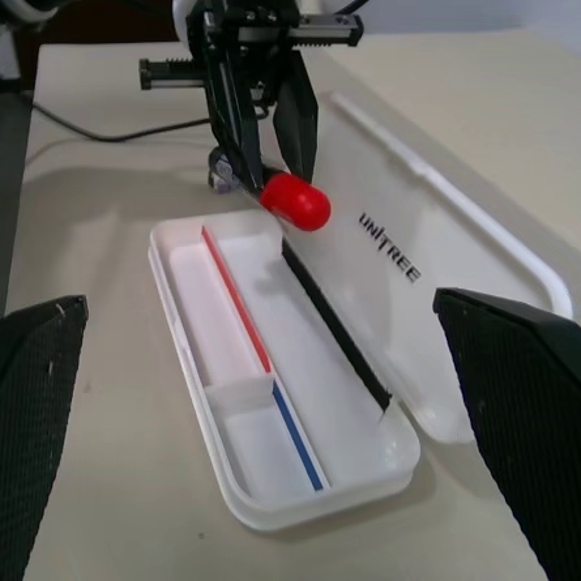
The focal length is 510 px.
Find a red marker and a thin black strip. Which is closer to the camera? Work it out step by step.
Red marker: at (287, 196), depth: about 20.6 cm
Thin black strip: at (346, 342), depth: about 27.9 cm
Compare the depths: 20.6 < 27.9
Closer: red marker
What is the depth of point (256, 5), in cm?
23.5
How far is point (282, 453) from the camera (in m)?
0.23
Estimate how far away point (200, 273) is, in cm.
33.0
